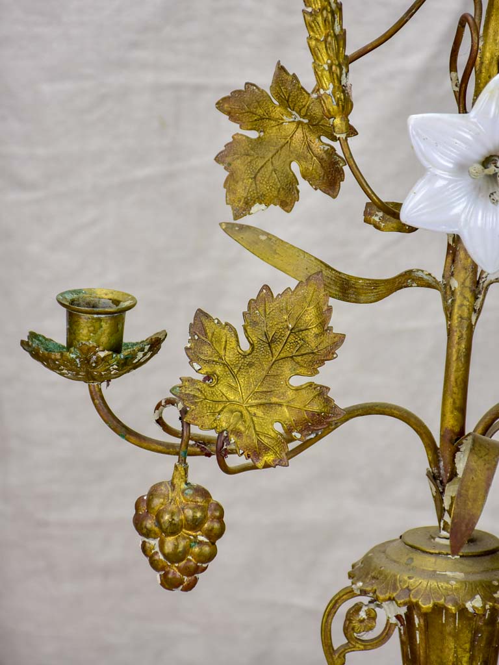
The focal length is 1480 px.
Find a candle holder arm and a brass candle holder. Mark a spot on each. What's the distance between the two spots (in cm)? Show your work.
Candle holder arm: at (147, 439), depth ≈ 61.7 cm
Brass candle holder: at (95, 316), depth ≈ 60.0 cm
Offset in the image plane ≈ 5.5 cm
Depth offset = 61.7 − 60.0 = 1.7 cm
Distance = √(offset in the image plane² + depth offset²) = √(5.5² + 1.7²) = 5.8 cm
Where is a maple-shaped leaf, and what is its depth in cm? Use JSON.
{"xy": [264, 371], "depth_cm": 59.5}
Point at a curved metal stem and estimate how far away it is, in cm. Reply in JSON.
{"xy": [344, 419], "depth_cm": 60.4}
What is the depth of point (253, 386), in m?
0.595
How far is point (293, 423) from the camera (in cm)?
58.8
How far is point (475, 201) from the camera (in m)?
0.583
